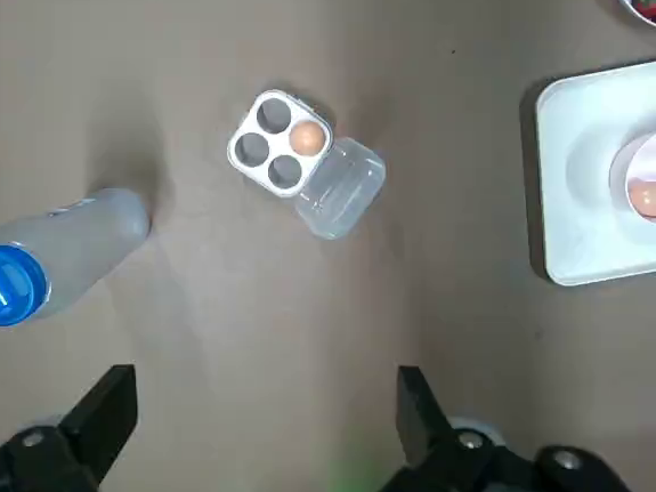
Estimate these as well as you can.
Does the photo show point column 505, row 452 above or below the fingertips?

Below

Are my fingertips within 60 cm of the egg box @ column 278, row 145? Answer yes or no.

Yes

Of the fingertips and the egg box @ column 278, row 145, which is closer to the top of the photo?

The egg box @ column 278, row 145

